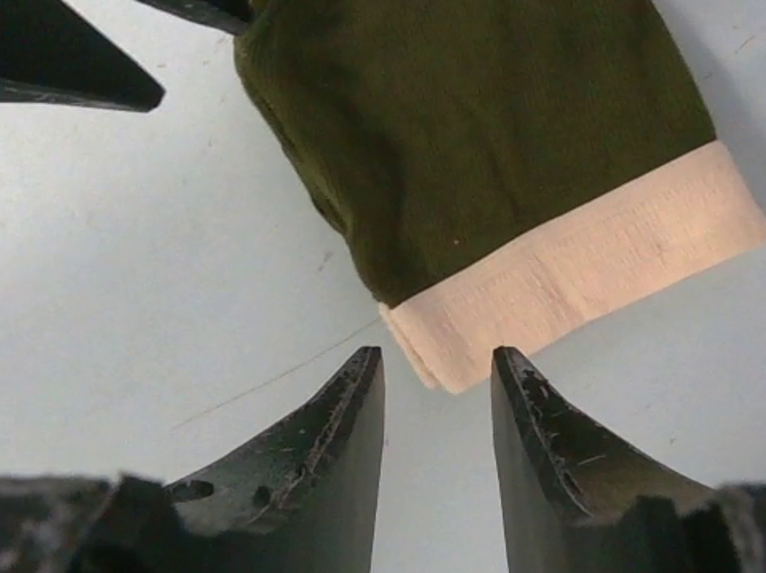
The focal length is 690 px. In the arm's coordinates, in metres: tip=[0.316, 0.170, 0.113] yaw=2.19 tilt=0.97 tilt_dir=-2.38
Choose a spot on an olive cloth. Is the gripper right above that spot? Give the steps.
Olive cloth: pixel (469, 82)
Going straight down, the gripper lands at: (492, 348)
Error right in the picture ≈ -0.006 m
Error up in the picture ≈ 0.094 m
Picture right, in the arm's axes = (cos(yaw), sin(yaw)) = (cos(2.19), sin(2.19)) = (-0.580, 0.814)
Picture up, in the arm's axes = (-sin(yaw), cos(yaw)) = (-0.814, -0.580)
Move = error right · picture right + error up · picture up = -0.006 · (-0.580, 0.814) + 0.094 · (-0.814, -0.580) = (-0.073, -0.059) m
New position = tip + move = (0.316, 0.170) + (-0.073, -0.059) = (0.243, 0.111) m
Length of the move = √((-0.073)² + (-0.059)²) = 0.094 m
Lined up (within 0.02 m)? 0.094 ≥ 0.02, so no
